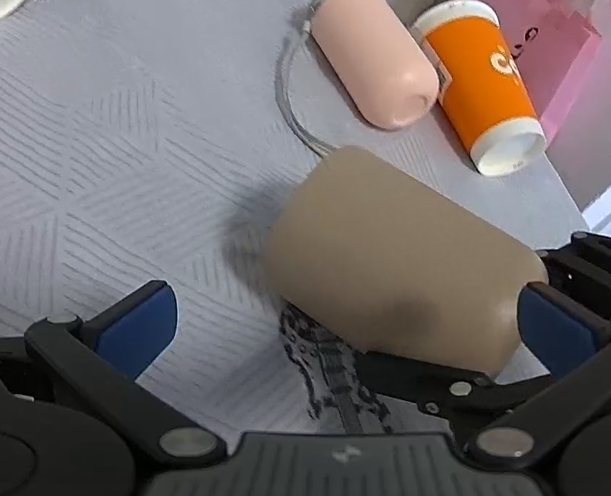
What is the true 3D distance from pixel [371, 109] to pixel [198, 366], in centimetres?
21.6 cm

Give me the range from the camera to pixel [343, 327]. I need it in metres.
0.217 m

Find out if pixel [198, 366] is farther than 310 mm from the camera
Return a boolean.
False

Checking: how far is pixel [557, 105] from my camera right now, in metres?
0.869 m

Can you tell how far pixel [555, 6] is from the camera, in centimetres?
84.9 cm

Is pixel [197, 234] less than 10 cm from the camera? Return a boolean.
False

